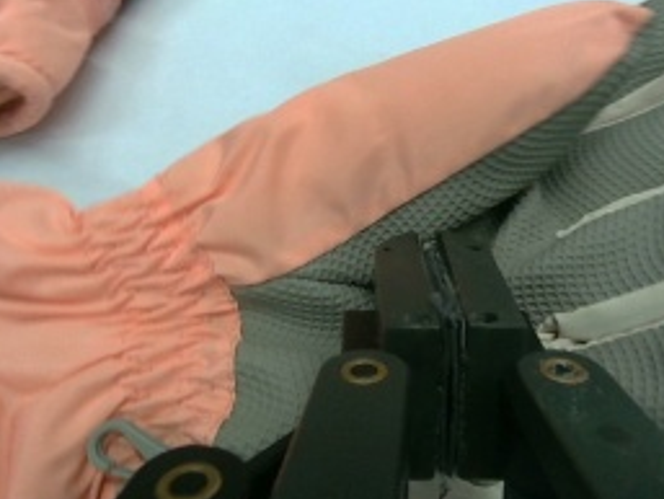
Question: Distance of the point at (244, 195) from camera < 60 mm?
Answer: no

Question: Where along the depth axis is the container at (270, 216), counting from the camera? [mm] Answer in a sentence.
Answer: No container in view, so I can't say.

Question: Point to a pink glove, then give the depth in mm.
Answer: (350, 159), 122 mm

Question: Distance from the point at (313, 9) to the point at (197, 40)? [mm] Answer in a sentence.
Answer: The vector from the point at (197, 40) to the point at (313, 9) has a length of 44 mm.

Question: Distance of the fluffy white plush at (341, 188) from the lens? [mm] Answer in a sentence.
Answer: The camera can't see the fluffy white plush from here.

